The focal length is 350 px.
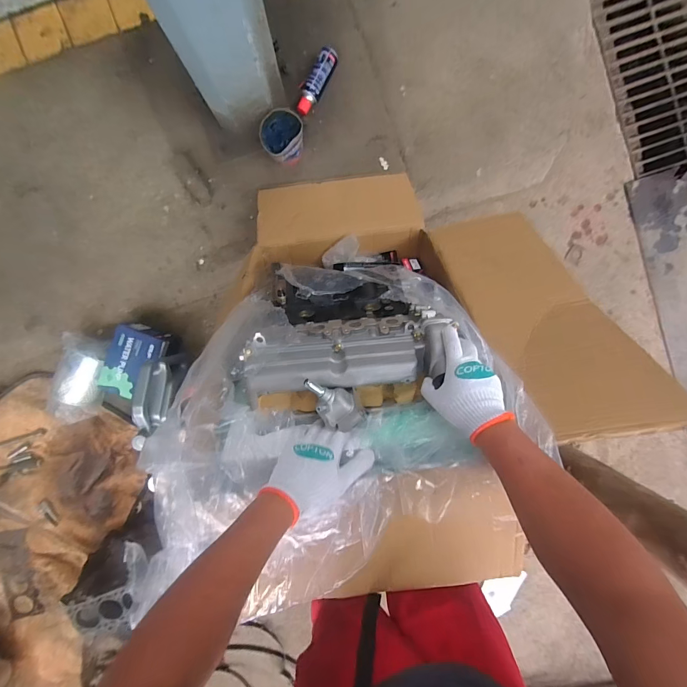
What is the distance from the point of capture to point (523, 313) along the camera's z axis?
0.886 m

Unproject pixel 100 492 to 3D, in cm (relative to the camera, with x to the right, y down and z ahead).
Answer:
(-83.4, 51.3, 119.0)

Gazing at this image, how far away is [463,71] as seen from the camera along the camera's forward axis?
1077mm

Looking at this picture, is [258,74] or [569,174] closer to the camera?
[258,74]

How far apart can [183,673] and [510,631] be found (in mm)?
1475

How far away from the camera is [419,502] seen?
465 mm

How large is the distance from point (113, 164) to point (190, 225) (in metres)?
0.281

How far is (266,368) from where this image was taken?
0.570 metres

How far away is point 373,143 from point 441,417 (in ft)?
3.105

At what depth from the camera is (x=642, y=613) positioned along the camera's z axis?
29.0cm

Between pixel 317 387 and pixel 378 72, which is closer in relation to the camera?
pixel 317 387

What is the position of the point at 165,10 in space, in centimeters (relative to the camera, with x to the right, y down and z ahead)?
(-33.1, -62.1, 64.5)

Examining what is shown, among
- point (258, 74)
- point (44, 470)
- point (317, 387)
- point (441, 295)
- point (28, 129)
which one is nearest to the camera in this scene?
point (317, 387)

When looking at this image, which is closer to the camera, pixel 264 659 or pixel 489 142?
pixel 489 142

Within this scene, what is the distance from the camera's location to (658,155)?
3.944 ft

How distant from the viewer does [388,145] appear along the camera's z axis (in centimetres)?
110.8

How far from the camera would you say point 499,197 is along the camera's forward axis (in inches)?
45.66

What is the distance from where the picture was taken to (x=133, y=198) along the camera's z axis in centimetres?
108.1

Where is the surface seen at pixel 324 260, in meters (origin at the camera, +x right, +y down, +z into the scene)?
(-0.056, -0.244, 1.019)

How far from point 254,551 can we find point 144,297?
0.982 m

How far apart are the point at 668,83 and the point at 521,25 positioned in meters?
0.572

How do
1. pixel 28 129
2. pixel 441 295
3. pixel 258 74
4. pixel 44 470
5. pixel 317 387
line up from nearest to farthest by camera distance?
pixel 317 387 < pixel 441 295 < pixel 258 74 < pixel 28 129 < pixel 44 470

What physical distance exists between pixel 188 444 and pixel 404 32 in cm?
133.8
